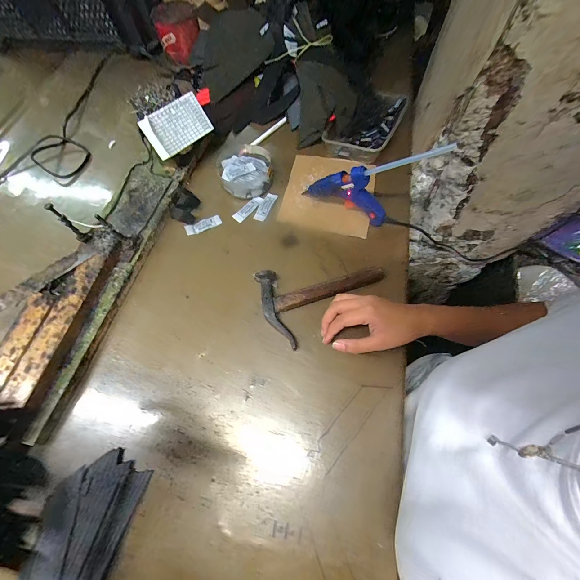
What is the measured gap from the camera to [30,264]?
46.4 centimetres

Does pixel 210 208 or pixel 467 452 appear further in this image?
pixel 210 208

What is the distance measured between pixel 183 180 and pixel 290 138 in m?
0.231

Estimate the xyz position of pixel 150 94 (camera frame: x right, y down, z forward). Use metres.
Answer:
(-0.224, -0.314, 0.439)

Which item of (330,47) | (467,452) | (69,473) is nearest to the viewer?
(467,452)

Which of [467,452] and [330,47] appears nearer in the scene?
[467,452]

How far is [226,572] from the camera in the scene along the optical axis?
0.292m

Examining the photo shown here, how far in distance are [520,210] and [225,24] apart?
0.679 metres

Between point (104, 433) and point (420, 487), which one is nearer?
point (420, 487)

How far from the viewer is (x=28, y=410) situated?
1.098ft

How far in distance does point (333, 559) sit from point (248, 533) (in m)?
0.094

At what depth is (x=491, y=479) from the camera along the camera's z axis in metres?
0.187

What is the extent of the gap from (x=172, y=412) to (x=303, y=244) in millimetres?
309

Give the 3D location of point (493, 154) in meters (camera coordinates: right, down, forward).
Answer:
(0.261, -0.174, 0.351)

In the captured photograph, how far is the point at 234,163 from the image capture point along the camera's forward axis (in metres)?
0.506

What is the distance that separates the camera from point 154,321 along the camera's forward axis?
0.410m

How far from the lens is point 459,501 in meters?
0.193

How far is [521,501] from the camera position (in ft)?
0.541

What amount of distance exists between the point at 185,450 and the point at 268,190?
0.422 meters

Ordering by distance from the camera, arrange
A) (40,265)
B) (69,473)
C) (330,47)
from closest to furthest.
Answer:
(69,473) < (40,265) < (330,47)

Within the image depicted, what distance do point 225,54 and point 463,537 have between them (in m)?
0.826

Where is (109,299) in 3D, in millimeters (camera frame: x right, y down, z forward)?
(-268, 14, 405)

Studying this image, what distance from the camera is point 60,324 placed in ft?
1.207
